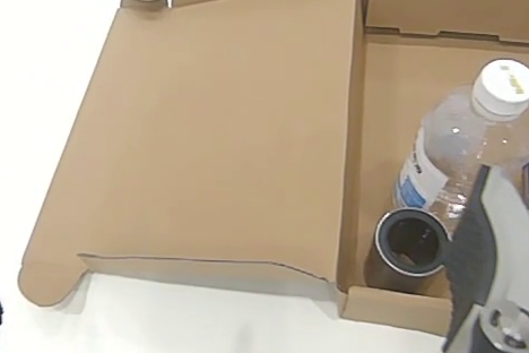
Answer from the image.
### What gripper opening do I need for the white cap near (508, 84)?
Approx. 0.029m.

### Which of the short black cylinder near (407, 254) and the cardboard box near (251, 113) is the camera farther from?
The cardboard box.

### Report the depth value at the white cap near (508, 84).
Approx. 0.293m.

